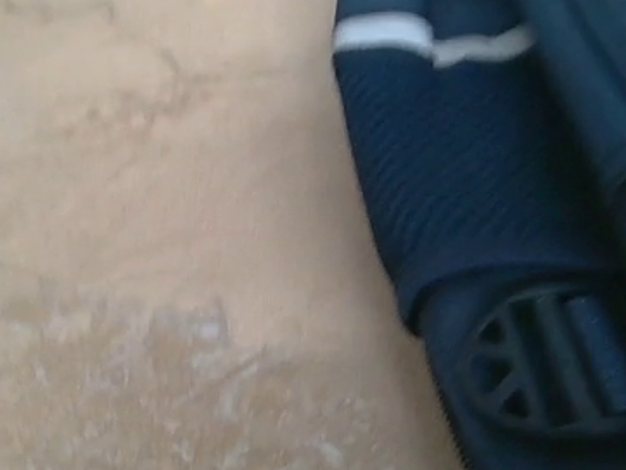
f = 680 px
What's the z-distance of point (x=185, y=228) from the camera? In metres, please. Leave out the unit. 0.21
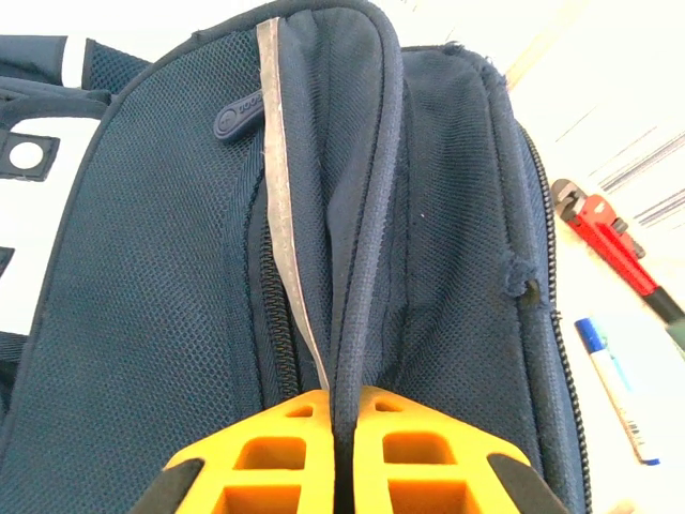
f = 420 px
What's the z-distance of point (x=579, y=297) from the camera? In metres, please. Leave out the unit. 0.45
